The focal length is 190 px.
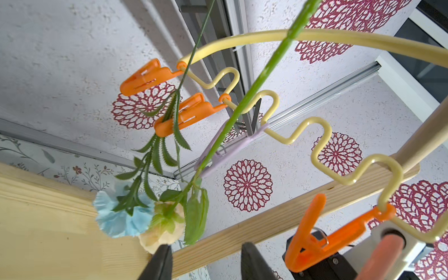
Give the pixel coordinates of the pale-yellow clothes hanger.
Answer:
[336, 37]

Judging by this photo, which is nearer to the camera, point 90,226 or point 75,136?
point 90,226

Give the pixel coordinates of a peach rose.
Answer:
(158,236)

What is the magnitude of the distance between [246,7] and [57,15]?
0.284 meters

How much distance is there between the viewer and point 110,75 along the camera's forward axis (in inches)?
13.19

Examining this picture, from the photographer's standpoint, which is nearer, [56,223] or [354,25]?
[56,223]

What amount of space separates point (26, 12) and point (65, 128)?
0.226m

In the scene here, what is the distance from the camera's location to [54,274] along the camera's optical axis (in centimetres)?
25.0

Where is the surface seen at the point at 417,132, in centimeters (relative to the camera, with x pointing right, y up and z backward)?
(27.0, 1.0, -28.7)

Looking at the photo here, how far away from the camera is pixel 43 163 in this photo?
0.314 metres

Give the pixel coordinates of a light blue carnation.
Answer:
(117, 218)

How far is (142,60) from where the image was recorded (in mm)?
343

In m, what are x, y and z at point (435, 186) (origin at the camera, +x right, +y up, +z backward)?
(0.691, -0.143, -0.671)

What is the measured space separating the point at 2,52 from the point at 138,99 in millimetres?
210

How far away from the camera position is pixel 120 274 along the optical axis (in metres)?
0.352

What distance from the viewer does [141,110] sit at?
1.450 ft

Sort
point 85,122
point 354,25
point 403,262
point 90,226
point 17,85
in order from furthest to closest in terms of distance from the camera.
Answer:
point 354,25, point 85,122, point 90,226, point 17,85, point 403,262

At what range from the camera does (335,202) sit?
368 mm

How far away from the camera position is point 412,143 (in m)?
0.300

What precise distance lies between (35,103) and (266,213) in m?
0.461
